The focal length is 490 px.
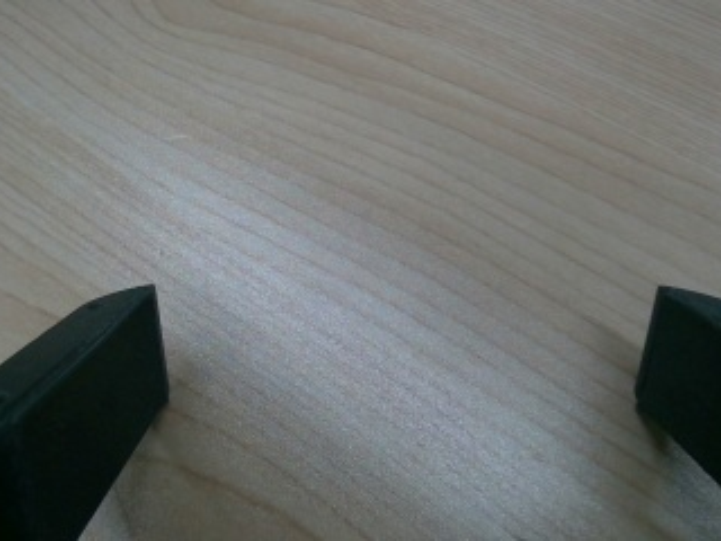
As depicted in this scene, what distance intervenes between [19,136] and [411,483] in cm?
12.8

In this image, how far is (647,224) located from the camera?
11.4cm

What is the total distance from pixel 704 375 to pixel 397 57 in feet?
0.357

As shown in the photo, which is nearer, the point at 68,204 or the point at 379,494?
the point at 379,494

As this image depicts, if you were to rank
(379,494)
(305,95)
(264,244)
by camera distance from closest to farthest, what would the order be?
(379,494)
(264,244)
(305,95)

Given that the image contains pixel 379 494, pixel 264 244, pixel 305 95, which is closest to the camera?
pixel 379 494

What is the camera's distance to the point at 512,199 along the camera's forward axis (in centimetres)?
11.7

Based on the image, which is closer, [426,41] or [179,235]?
[179,235]

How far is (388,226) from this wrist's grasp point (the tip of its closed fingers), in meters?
0.017

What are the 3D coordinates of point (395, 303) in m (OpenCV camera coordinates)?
(0.007, 0.007, 0.105)

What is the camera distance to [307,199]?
0.117m

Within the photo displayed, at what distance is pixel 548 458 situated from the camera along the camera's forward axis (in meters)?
0.091

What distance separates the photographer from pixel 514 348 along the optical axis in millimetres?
100

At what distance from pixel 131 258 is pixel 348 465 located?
2.58 inches

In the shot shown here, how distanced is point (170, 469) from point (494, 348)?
2.63 inches

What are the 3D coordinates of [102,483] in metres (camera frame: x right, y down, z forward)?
(-0.036, 0.030, 0.068)

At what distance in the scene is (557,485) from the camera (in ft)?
0.291

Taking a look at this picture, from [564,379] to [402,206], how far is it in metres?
0.051

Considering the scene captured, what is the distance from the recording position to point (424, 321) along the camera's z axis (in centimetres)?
10.3

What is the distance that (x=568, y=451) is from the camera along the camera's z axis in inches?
3.60

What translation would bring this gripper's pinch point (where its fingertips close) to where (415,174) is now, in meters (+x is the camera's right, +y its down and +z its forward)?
(0.005, -0.030, 0.008)

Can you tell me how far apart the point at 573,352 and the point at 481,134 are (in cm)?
5.9

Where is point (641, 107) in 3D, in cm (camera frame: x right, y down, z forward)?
(7.5, -4.4, 13.0)

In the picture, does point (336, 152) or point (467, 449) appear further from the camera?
point (336, 152)

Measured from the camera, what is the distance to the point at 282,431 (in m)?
0.093

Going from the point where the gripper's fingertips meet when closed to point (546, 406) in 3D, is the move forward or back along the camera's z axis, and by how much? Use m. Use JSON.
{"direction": "back", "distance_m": 0.017}

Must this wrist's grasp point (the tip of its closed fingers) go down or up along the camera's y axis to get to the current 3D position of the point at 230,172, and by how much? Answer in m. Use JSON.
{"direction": "up", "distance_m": 0.031}
